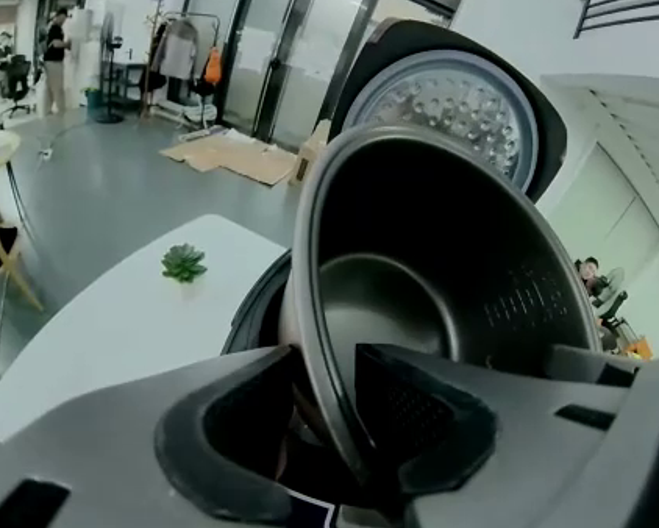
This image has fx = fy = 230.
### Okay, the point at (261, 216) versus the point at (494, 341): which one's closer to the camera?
The point at (494, 341)

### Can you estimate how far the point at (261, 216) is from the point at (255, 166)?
About 0.93 m

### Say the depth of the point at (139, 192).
About 1.50 m

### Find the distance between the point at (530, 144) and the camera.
About 0.19 m

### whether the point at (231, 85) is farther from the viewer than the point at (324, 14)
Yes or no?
Yes

